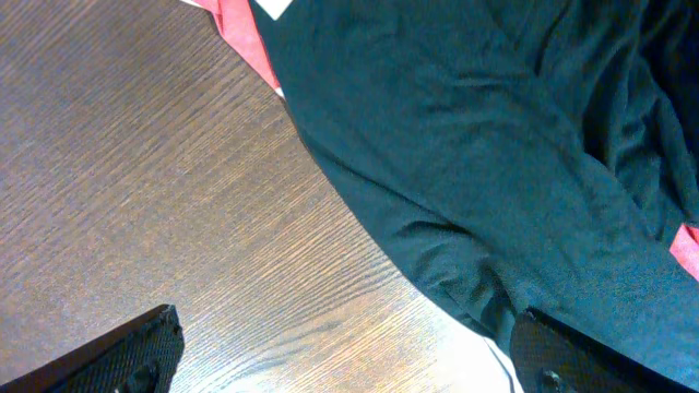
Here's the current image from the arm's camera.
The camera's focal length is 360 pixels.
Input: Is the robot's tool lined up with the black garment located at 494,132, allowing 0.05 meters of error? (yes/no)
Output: no
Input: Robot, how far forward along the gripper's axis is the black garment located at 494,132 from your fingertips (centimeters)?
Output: 17.1
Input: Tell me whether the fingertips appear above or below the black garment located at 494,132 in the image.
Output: below
